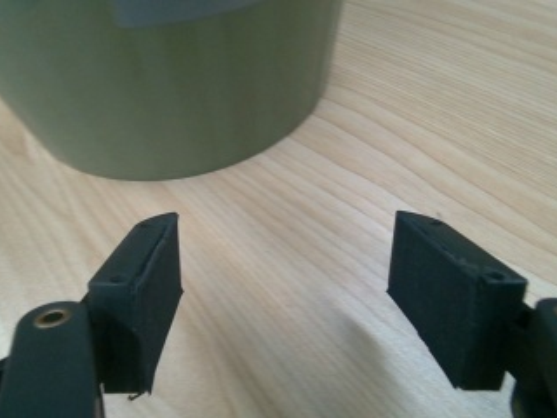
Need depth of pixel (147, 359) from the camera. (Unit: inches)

around 2.6 in

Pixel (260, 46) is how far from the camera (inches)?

around 4.9 in

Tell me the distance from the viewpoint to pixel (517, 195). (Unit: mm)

around 150 mm

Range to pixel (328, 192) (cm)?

around 15.3 cm

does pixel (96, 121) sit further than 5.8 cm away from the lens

yes

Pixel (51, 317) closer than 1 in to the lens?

no

